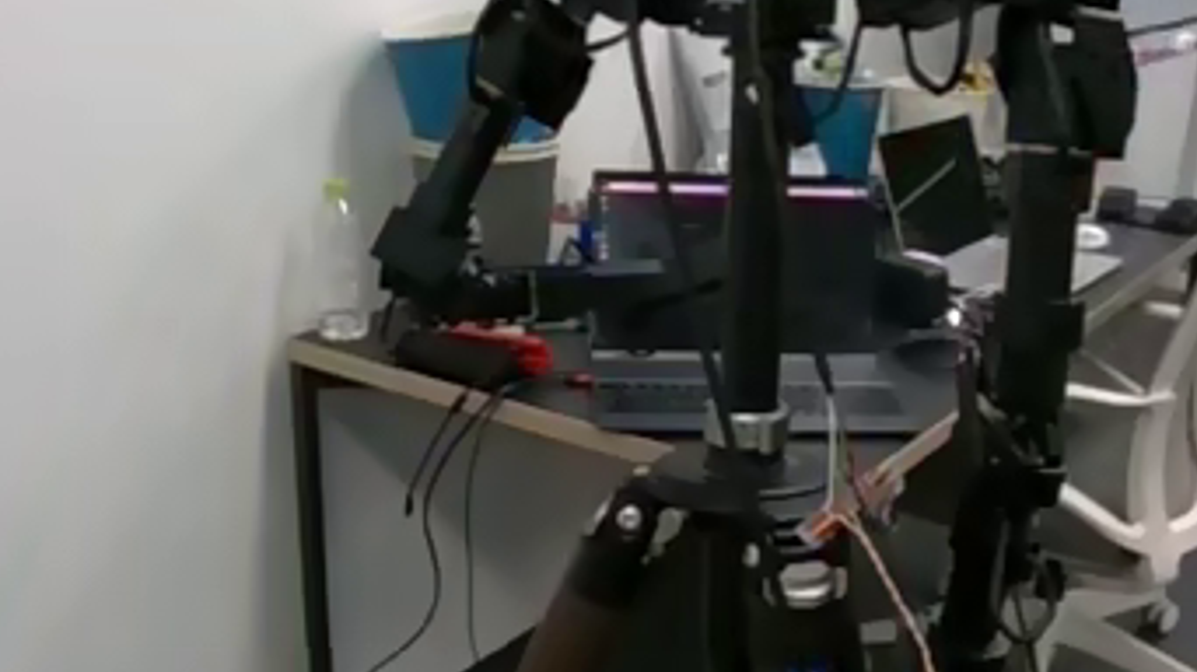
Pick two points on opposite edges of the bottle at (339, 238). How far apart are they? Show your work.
Actual size ~ 20.8 cm
Edge pixels: (339, 180), (339, 341)
Apparent size = 341 - 180 = 161 px
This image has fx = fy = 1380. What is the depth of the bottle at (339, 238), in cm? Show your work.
Depth = focal length * actual size / apparent size = 1380 * 20.8 / 161 = 178.3 cm
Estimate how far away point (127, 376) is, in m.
1.59
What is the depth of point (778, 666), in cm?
68.9
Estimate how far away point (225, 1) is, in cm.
158.4
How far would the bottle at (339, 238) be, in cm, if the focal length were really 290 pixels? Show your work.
Depth = focal length * actual size / apparent size = 290 * 20.8 / 161 = 37.5 cm
